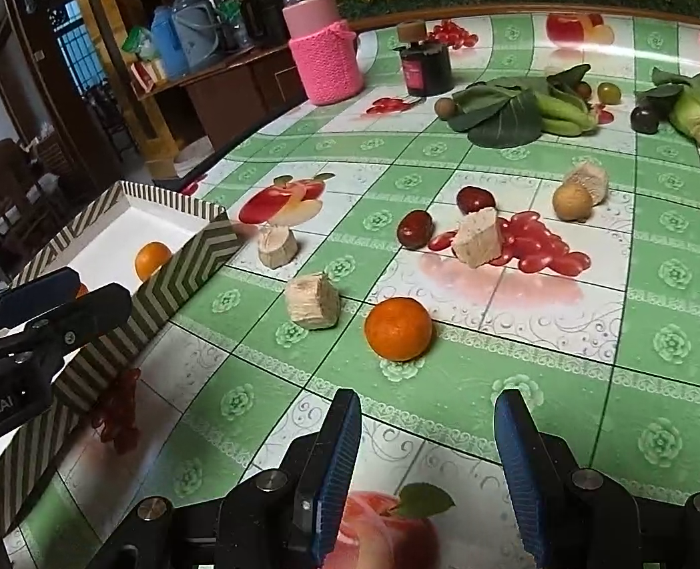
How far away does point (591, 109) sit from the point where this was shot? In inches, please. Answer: about 11.1 inches
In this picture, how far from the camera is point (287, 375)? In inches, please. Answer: about 8.2 inches
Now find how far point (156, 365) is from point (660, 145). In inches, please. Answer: about 16.5 inches
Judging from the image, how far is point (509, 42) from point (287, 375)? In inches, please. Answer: about 20.2 inches
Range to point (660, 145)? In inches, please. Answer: about 10.2 inches
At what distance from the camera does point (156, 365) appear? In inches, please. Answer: about 9.7 inches
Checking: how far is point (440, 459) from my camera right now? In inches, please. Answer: about 6.0 inches
